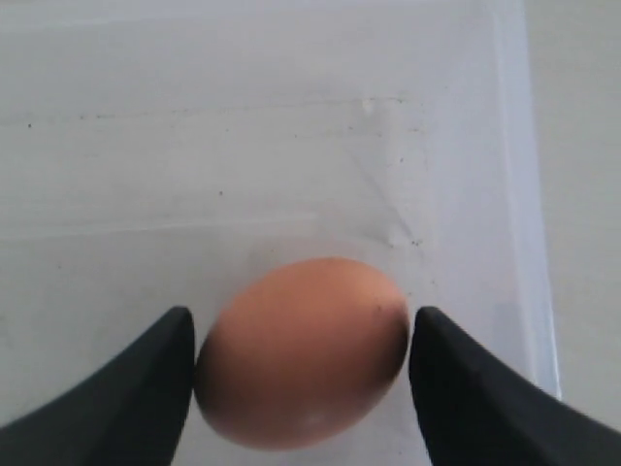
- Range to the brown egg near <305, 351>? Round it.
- approximately 10 centimetres
